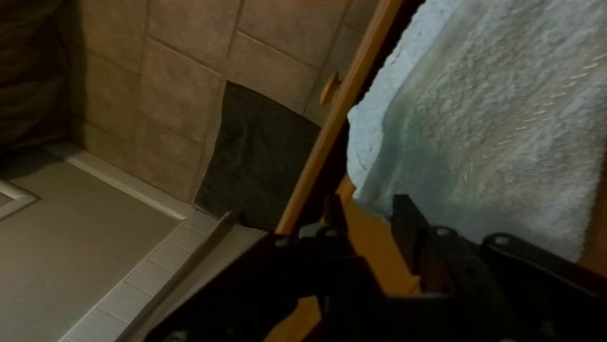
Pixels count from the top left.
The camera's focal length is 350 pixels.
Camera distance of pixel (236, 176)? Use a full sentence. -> From the viewpoint of this photo, pixel (236, 176) is 1.43 m away.
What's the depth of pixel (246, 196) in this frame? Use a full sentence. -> Pixel (246, 196) sits 1.46 m from the camera.
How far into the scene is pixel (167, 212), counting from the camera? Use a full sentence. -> Along the camera's viewing axis, pixel (167, 212) is 1.49 m out.
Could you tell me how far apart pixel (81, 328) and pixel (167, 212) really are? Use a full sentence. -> Going straight from pixel (81, 328) to pixel (167, 212) covers 0.56 m.
